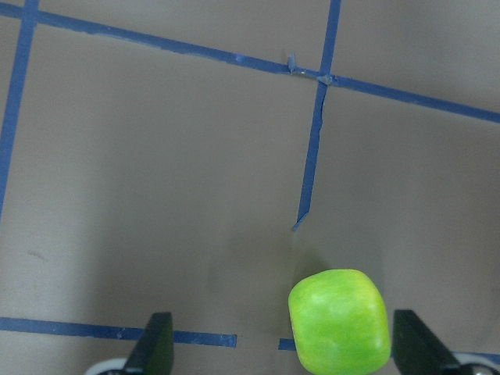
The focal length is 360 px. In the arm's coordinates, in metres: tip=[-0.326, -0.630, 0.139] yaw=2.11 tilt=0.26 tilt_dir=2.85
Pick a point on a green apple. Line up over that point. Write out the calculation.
Green apple: at (336, 305)
Spot straight below the gripper: (234, 268)
Offset right in the image ≈ 0.067 m
Offset up in the image ≈ -0.021 m
Image right, in the arm's axes = (cos(yaw), sin(yaw)) = (cos(2.11), sin(2.11)) = (-0.513, 0.858)
Image up, in the arm's axes = (-sin(yaw), cos(yaw)) = (-0.858, -0.513)
Move = offset right × image right + offset up × image up = 0.067 × (-0.513, 0.858) + (-0.021) × (-0.858, -0.513) = (-0.016, 0.068) m
Target = tip + move = (-0.326, -0.630) + (-0.016, 0.068) = (-0.342, -0.562) m
Distance to move = √((-0.016)² + 0.068²) = 0.070 m
Already lined up (within 0.02 m)? 0.070 ≥ 0.02, so no
